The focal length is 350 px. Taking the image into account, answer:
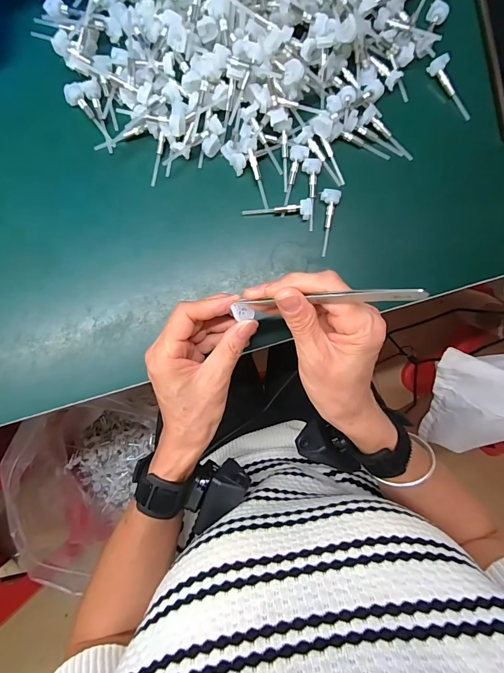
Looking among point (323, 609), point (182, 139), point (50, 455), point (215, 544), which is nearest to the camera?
point (323, 609)

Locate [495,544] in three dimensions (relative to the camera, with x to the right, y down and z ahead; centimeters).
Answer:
(76.0, 64.9, 109.8)

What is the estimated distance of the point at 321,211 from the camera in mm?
345

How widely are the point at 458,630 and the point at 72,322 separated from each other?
0.365 metres

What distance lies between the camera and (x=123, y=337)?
340mm

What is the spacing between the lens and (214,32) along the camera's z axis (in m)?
0.326

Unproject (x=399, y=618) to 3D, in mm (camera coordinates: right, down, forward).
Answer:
(84, 160, 200)

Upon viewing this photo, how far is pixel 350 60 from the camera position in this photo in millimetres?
346

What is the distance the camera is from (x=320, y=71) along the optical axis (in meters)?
0.326

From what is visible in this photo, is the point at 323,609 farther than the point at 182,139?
No

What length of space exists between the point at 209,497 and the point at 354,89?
403mm

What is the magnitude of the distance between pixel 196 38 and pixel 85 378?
13.06 inches

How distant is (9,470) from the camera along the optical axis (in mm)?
545

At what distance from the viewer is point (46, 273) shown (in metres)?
0.344

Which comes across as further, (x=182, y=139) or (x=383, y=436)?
(x=182, y=139)

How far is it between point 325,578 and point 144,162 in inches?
14.93

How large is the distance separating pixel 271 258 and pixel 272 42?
0.179 meters

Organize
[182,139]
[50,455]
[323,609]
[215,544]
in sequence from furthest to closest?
[50,455]
[182,139]
[215,544]
[323,609]

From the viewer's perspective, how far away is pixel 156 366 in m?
0.259

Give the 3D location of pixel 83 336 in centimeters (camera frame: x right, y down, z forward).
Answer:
(-16.2, 0.0, 33.8)

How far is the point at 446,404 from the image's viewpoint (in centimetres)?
59.6

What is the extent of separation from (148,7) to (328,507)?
470mm

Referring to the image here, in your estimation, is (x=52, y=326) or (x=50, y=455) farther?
(x=50, y=455)
